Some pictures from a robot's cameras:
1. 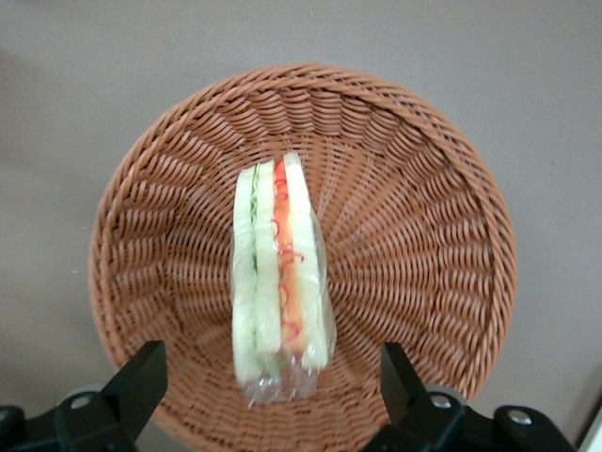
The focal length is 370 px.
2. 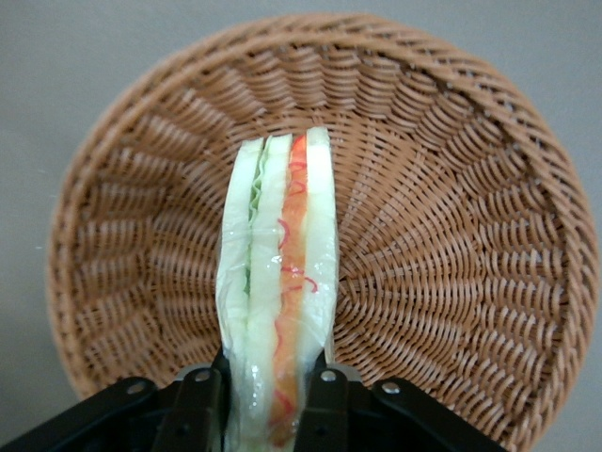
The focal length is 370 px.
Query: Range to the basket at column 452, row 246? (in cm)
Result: 23cm
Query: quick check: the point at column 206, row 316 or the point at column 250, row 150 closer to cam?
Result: the point at column 250, row 150
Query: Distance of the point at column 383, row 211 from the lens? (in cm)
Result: 22cm
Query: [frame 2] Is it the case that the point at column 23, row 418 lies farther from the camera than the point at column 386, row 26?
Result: yes
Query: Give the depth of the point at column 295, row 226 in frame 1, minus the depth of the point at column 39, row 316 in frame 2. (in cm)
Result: -5cm
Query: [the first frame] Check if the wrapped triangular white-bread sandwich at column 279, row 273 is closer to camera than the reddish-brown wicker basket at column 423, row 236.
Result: yes
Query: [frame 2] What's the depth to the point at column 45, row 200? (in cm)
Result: 25cm
